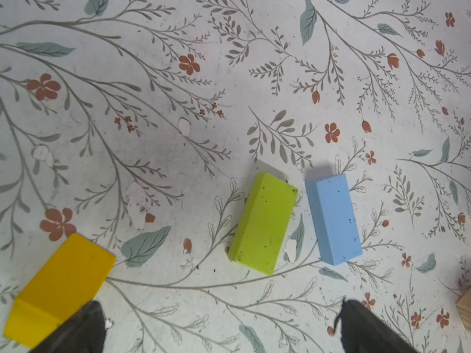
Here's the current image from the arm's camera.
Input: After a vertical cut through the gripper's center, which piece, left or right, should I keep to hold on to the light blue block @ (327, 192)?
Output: right
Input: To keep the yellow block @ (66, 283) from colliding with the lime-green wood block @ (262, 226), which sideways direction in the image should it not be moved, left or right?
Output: right
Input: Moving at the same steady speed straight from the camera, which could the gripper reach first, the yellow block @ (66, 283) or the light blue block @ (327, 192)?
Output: the yellow block
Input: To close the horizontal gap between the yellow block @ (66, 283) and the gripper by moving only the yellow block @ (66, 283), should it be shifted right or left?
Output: right
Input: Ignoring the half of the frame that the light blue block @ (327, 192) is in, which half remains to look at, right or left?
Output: left
